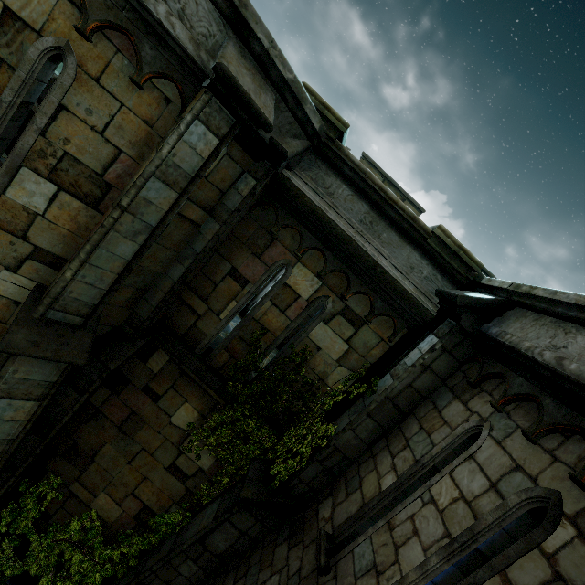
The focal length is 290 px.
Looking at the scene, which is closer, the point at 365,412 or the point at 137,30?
the point at 137,30

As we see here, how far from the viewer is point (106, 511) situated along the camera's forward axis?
596 centimetres

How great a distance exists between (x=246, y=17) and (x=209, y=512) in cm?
743

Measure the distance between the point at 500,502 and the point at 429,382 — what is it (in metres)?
1.81

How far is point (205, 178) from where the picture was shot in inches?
171

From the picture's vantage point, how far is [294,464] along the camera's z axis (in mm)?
4699

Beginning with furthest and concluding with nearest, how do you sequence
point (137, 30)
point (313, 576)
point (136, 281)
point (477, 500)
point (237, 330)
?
point (237, 330) > point (136, 281) > point (313, 576) > point (137, 30) > point (477, 500)

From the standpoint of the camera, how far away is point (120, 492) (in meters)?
5.92

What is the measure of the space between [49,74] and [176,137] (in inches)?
58.7

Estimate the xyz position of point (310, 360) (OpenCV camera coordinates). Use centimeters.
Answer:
(33, 127, 547)

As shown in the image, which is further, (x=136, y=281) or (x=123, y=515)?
(x=123, y=515)

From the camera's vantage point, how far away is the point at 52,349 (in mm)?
4168

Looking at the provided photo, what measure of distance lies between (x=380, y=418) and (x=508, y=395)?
1776mm

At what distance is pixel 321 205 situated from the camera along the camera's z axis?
475cm

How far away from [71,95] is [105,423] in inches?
220

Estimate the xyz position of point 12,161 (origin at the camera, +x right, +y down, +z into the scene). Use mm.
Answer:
(-3223, -1509, 3365)

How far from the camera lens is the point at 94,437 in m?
5.84

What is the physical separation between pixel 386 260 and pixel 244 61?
3.38 m

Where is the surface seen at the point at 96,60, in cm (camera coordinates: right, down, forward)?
(-215, -254, 321)

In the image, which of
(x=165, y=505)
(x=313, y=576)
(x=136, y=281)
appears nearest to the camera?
(x=313, y=576)

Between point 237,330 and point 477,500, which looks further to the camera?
point 237,330

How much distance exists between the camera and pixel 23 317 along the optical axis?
13.0 ft

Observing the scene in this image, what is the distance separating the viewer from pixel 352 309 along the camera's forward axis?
5.25 m
